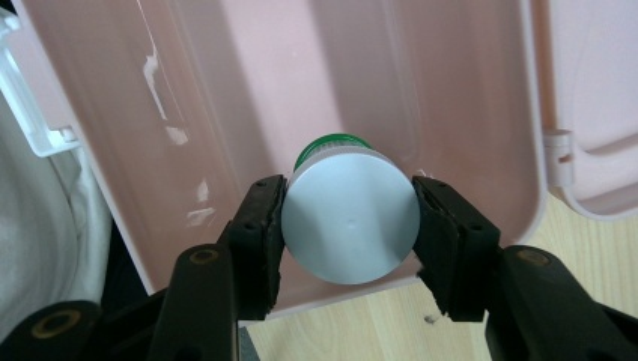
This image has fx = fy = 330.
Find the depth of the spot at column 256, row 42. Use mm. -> 222mm.
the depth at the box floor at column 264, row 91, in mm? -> 231mm.
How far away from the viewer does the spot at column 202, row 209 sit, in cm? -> 25.1cm.
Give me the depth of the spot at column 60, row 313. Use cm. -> 5.5cm.
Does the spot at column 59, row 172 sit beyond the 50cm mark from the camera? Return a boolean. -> False
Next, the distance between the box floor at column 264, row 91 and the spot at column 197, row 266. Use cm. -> 18.5cm.
